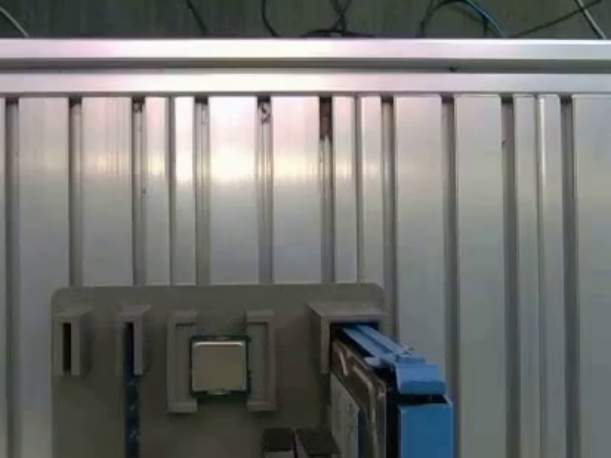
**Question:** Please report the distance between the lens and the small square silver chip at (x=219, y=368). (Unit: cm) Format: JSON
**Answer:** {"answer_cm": 34.8}

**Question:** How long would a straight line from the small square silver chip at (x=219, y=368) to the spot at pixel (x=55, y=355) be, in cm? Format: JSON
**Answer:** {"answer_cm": 9.6}

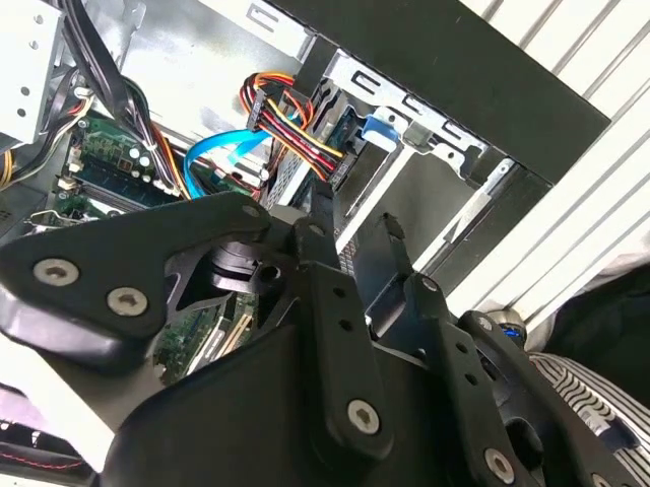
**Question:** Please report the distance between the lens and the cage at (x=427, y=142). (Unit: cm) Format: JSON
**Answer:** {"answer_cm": 19.8}

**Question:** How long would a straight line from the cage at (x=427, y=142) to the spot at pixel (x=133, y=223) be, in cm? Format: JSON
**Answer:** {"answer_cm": 15.2}

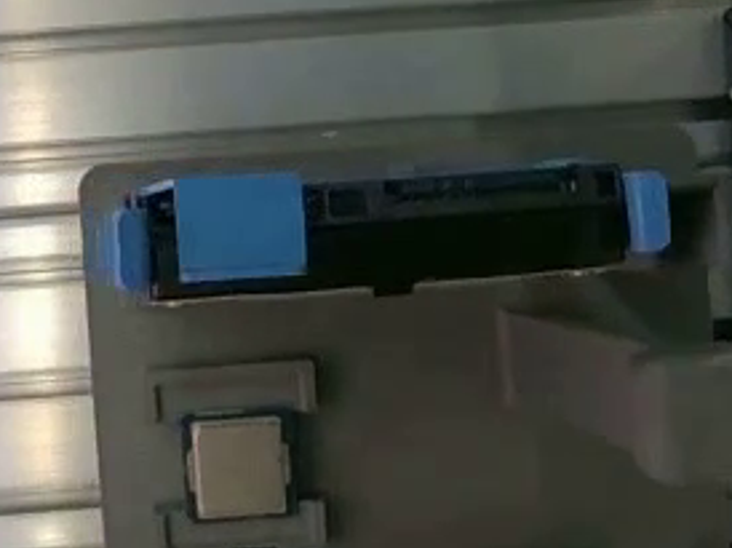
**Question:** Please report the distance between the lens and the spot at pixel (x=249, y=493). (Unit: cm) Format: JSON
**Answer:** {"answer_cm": 35.7}

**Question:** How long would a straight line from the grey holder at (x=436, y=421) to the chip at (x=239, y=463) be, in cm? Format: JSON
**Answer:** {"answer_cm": 7.1}

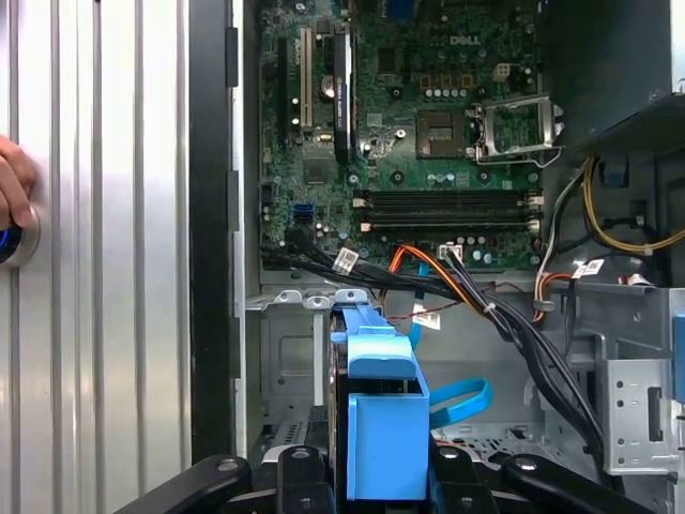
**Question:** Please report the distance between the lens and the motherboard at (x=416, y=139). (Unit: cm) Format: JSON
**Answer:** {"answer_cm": 37.0}

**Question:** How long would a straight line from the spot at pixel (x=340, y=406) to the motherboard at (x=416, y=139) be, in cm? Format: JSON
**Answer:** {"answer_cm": 30.1}

